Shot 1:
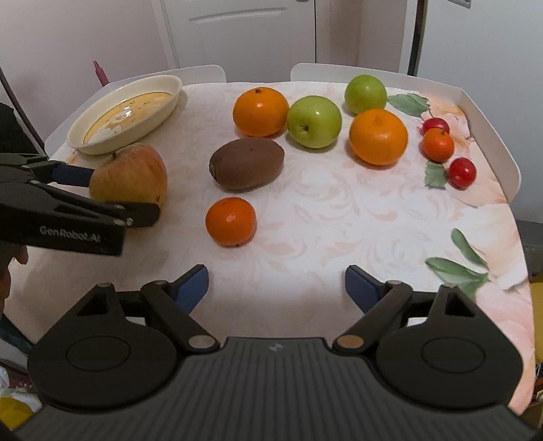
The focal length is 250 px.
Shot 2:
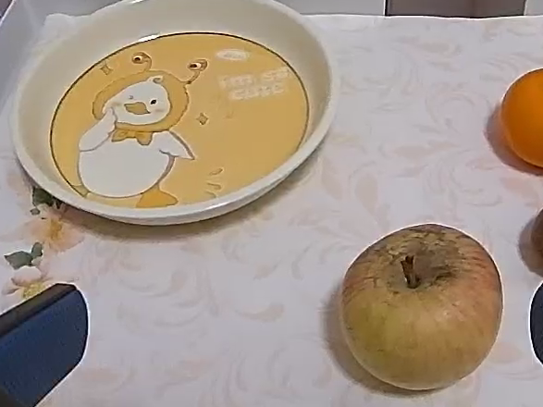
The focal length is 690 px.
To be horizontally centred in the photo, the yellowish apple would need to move left.
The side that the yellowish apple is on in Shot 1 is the left.
